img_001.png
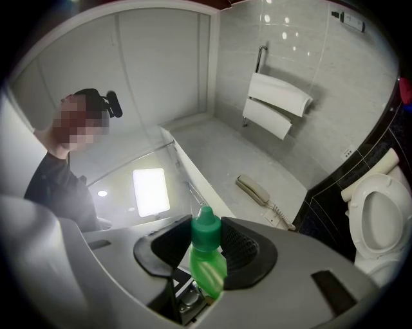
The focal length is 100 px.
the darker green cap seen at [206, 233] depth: 8.3 centimeters.
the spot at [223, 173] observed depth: 62.7 centimeters.
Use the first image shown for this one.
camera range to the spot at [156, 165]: 118.9 centimeters.
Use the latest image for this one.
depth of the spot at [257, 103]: 55.6 centimeters.
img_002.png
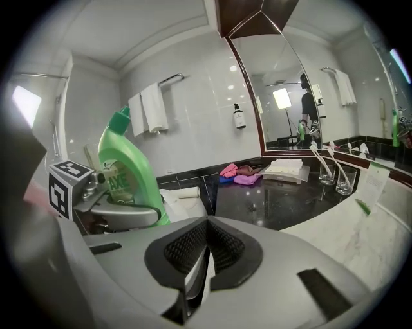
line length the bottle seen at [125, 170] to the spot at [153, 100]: 74.1 centimeters.
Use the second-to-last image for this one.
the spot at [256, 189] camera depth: 49.1 centimeters.
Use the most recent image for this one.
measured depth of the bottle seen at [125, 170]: 11.4 centimeters.
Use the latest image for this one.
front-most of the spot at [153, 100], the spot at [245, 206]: The spot at [245, 206].
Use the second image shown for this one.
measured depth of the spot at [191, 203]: 70.9 centimeters.
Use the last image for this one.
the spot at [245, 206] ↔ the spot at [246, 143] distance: 46.5 centimeters.
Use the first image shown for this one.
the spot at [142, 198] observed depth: 69.5 centimeters.
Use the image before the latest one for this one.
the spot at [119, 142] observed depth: 72.3 centimeters.
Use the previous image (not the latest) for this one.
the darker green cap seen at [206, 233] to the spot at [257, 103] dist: 75.5 centimeters.
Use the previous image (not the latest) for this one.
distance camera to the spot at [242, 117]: 80.6 centimeters.
